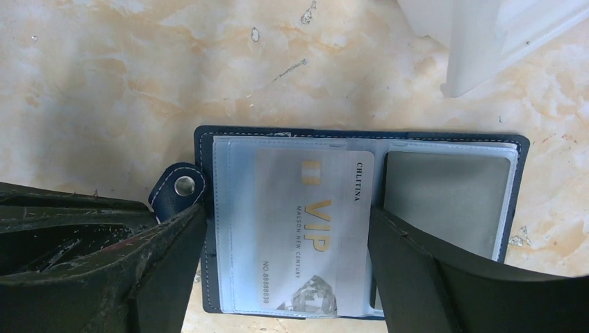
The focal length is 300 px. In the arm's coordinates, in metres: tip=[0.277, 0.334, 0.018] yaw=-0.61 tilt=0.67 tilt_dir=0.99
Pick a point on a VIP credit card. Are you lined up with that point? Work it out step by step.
VIP credit card: at (313, 182)
Spot straight below the gripper: (286, 209)
Gap right in the image ≈ 0.012 m
Gap up in the image ≈ 0.014 m
Image right, in the arm's axes = (cos(yaw), sin(yaw)) = (cos(-0.61), sin(-0.61)) = (0.820, -0.573)
Image up, in the arm's axes = (-sin(yaw), cos(yaw)) = (0.573, 0.820)
Move = gap right × image right + gap up × image up = 0.012 × (0.820, -0.573) + 0.014 × (0.573, 0.820) = (0.018, 0.005) m
Target = tip + move = (0.277, 0.334) + (0.018, 0.005) = (0.295, 0.339) m
Length of the move = √(0.018² + 0.005²) = 0.019 m
Lined up (within 0.02 m)? 0.019 < 0.02, so yes
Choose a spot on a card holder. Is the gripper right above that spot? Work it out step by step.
Card holder: at (221, 148)
Spot straight below the gripper: (286, 209)
Gap right in the image ≈ -0.031 m
Gap up in the image ≈ 0.029 m
Image right, in the arm's axes = (cos(yaw), sin(yaw)) = (cos(-0.61), sin(-0.61)) = (0.820, -0.573)
Image up, in the arm's axes = (-sin(yaw), cos(yaw)) = (0.573, 0.820)
Move = gap right × image right + gap up × image up = -0.031 × (0.820, -0.573) + 0.029 × (0.573, 0.820) = (-0.009, 0.042) m
Target = tip + move = (0.277, 0.334) + (-0.009, 0.042) = (0.268, 0.376) m
Length of the move = √((-0.009)² + 0.042²) = 0.043 m
Lined up (within 0.02 m)? 0.043 ≥ 0.02, so no
